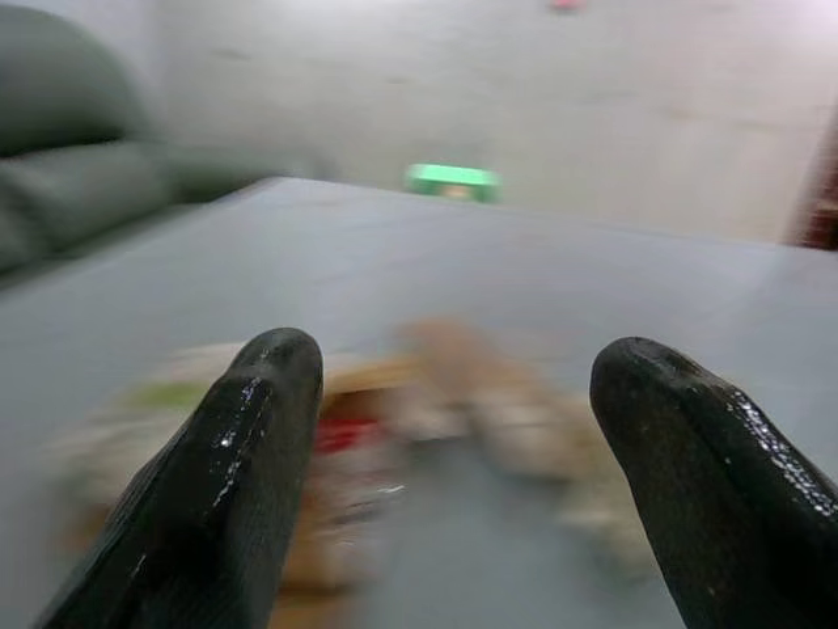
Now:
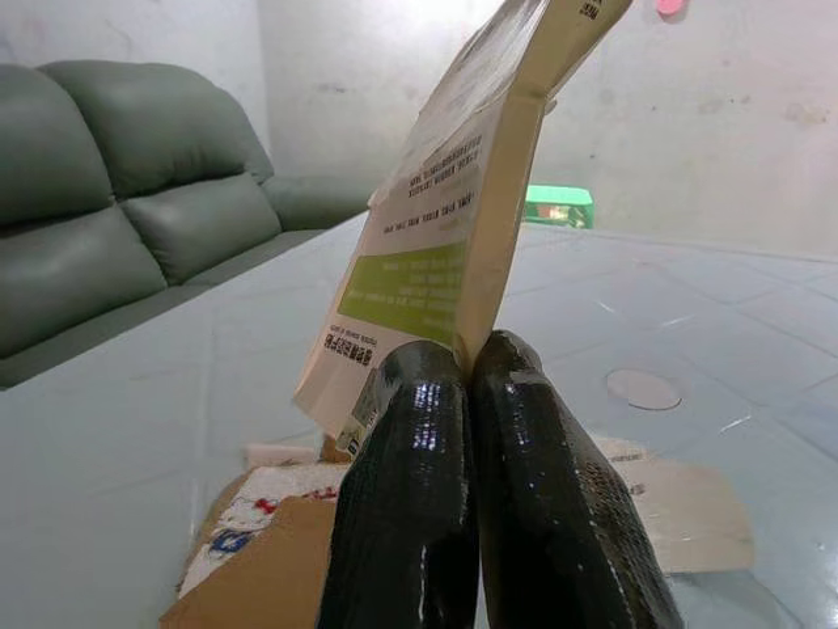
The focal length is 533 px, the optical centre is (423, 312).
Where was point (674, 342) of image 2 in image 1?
[579, 305]
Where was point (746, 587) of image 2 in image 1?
hidden
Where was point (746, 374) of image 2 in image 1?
[640, 330]
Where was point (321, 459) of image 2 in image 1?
hidden
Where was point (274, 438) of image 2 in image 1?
hidden
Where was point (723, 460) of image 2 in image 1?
hidden
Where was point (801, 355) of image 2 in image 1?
[682, 315]
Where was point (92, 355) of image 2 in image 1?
out of view
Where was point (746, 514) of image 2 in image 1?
hidden
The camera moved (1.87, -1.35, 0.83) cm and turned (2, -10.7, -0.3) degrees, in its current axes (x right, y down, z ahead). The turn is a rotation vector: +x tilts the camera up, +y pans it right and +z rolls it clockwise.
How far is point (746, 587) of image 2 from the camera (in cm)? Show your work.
Same point in image 1: hidden, so can't triangulate
Depth by eye ≈ 20.0 cm
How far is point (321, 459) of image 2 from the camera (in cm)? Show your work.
Same point in image 1: hidden, so can't triangulate
Depth by eye ≈ 24.8 cm
